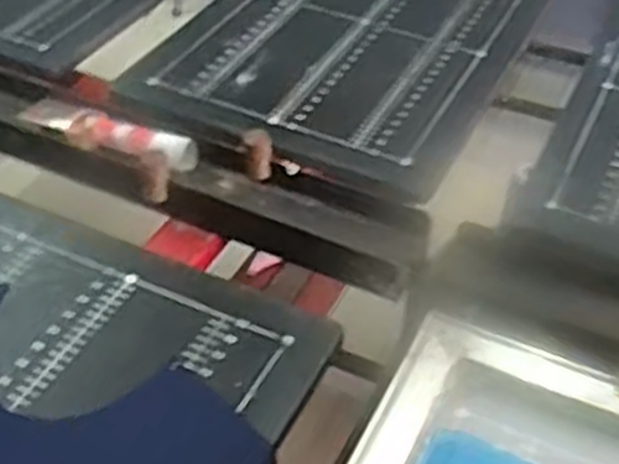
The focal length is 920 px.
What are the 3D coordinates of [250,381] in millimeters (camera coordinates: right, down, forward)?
(-48, 122, 751)

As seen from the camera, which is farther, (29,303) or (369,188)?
(369,188)

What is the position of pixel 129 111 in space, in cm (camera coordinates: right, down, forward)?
(-19.9, -13.3, 101.7)

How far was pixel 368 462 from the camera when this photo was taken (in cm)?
66.3

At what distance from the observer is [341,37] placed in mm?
1120

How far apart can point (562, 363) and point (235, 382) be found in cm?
26.3

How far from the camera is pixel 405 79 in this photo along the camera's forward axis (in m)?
1.064

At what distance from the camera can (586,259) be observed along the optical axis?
2.767 feet

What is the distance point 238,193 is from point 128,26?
36.0 cm

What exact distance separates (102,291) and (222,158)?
19.9 cm

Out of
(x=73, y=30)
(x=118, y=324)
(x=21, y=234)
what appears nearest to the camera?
(x=118, y=324)

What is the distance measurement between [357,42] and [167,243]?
1.243ft

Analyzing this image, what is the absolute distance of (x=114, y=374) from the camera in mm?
750

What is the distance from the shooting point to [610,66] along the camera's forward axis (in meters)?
1.083

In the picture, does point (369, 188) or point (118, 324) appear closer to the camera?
point (118, 324)

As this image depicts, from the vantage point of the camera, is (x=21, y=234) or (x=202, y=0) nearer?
(x=21, y=234)

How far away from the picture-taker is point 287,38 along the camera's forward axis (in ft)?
3.665

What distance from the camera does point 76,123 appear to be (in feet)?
3.125

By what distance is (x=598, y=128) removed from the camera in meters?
1.003

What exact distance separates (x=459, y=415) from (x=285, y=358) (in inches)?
5.96

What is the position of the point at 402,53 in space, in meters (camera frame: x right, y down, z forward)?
(0.114, -0.217, 1.103)

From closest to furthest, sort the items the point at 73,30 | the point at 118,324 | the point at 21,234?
the point at 118,324 < the point at 21,234 < the point at 73,30

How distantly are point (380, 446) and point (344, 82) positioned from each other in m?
0.509
